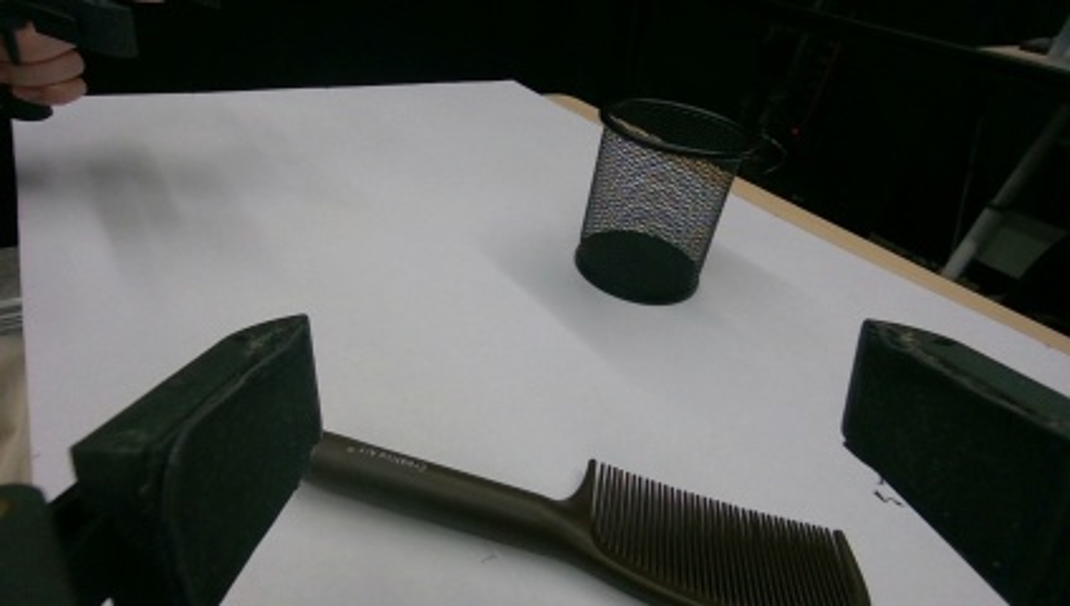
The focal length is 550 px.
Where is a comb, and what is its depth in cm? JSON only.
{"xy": [682, 549], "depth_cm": 19.5}
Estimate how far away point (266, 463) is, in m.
0.071
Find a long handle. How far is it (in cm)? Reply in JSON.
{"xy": [493, 511], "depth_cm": 19.2}
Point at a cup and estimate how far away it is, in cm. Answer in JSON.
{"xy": [675, 147], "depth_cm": 27.7}
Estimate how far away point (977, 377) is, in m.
0.069
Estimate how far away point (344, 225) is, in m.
0.361
